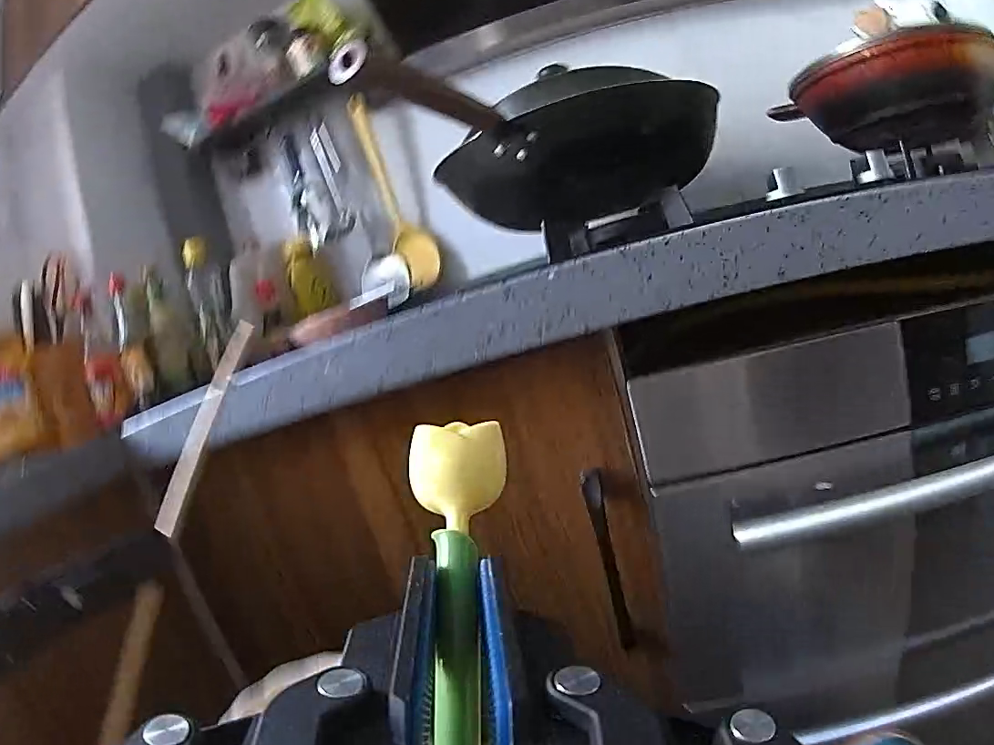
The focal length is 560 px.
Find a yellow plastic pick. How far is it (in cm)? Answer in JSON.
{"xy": [456, 464], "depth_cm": 13.9}
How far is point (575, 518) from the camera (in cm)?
39.5
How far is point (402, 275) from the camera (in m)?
0.93
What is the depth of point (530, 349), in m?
0.37
